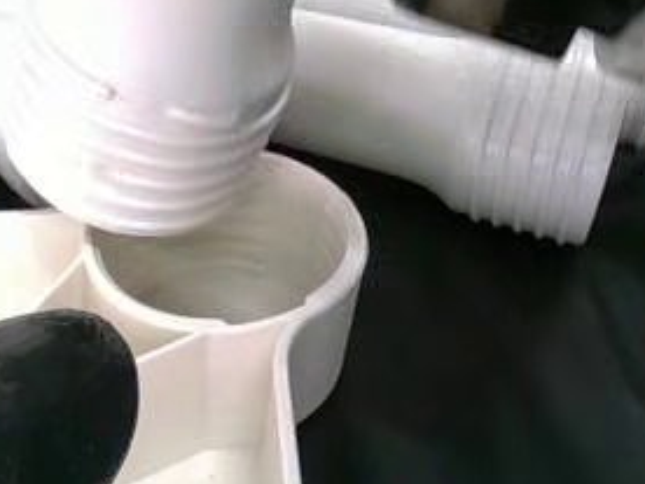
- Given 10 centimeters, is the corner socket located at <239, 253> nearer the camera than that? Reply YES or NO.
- NO.
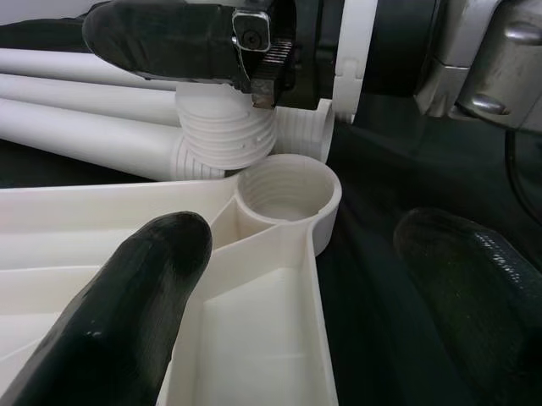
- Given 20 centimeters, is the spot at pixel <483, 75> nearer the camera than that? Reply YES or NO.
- YES.
